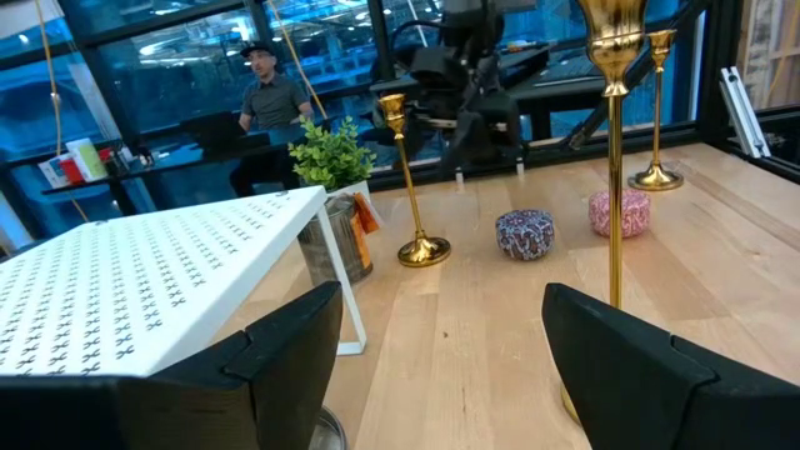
In image coordinates, the gold candle stick holder @ (x=609, y=55) lies on the following side of the gripper: right.
The way the tall shiny gold metal candlestick @ (x=426, y=250) must go, vertically in the frame, to land at the gold candle stick holder @ (x=609, y=55) is up.
Pushing the gold candle stick holder @ (x=609, y=55) to the tall shiny gold metal candlestick @ (x=426, y=250) moves it, in depth from the camera, farther
direction to move the tall shiny gold metal candlestick @ (x=426, y=250) to reach the gold candle stick holder @ (x=609, y=55), left or right: right
